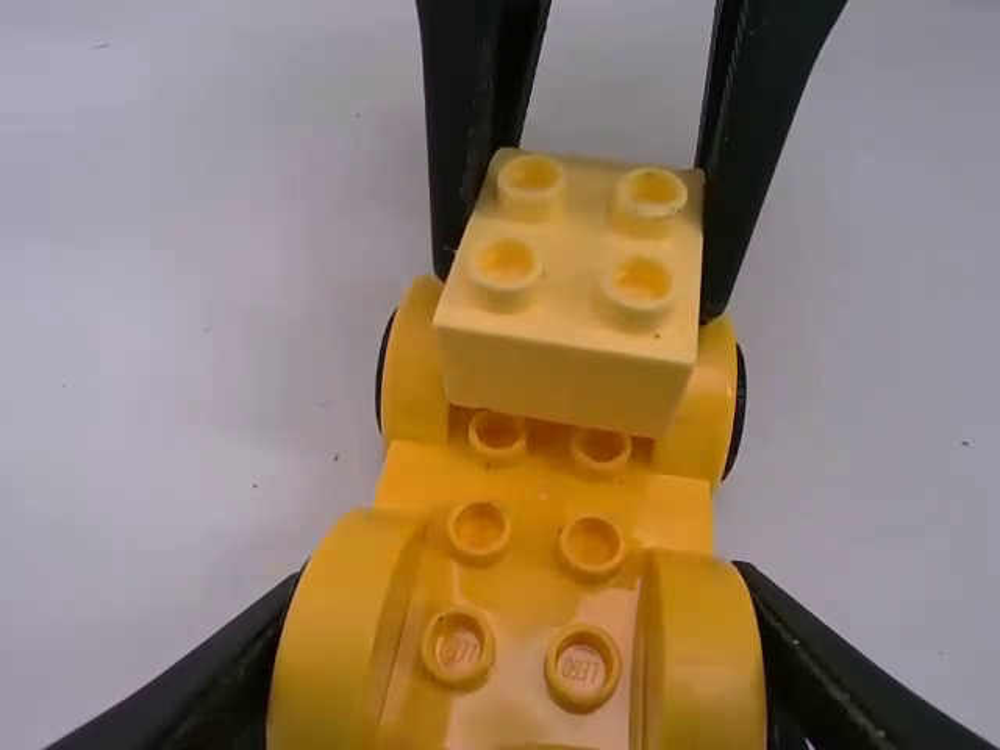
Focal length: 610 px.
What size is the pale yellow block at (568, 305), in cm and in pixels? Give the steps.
Actual size ≈ 4.0 cm
Edges: (555, 422), (585, 158)
Size in pixels = sqrt((585 - 555)^2 + (422 - 158)^2) = 266 px
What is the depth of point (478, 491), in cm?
9.3
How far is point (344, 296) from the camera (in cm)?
14.6
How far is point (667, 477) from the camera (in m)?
0.094
